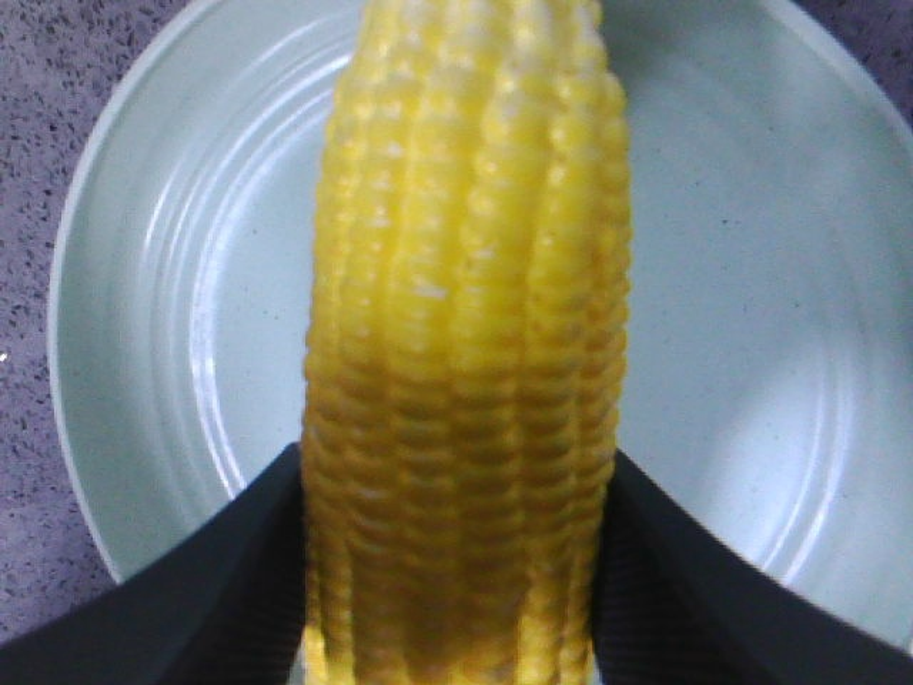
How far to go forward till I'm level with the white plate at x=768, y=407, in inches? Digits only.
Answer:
0.9
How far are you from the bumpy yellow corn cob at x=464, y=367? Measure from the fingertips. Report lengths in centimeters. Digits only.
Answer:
4.2
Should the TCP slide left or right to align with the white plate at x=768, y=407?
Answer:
right
